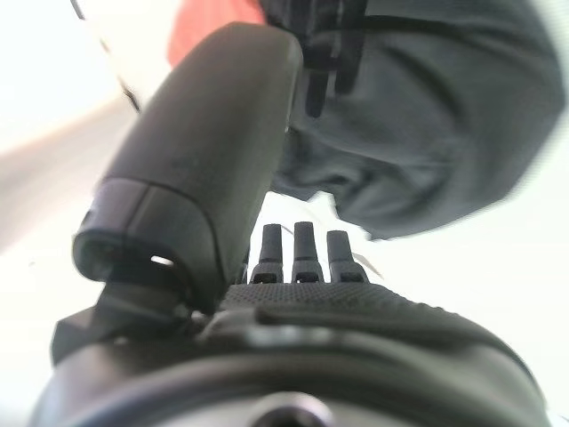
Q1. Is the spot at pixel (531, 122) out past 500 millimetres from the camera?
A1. No

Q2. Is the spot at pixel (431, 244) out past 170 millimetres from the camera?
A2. Yes

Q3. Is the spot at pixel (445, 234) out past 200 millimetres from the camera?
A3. Yes

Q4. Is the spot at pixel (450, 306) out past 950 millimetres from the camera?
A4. No

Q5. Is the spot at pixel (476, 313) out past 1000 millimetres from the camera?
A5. No

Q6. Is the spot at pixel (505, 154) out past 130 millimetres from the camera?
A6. Yes

